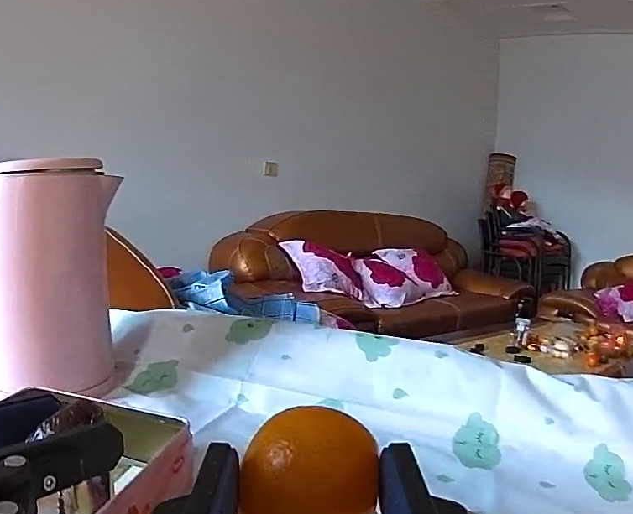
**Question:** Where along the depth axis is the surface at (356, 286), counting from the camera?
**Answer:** 106.4 inches.

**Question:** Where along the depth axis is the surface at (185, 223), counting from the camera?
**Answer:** 110.9 inches.

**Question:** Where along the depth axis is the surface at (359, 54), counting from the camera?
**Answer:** 138.4 inches.

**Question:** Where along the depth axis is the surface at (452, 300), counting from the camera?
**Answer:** 121.8 inches.

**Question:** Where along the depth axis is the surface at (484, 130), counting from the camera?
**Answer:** 179.2 inches.

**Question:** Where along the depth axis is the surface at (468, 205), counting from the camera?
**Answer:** 175.3 inches.

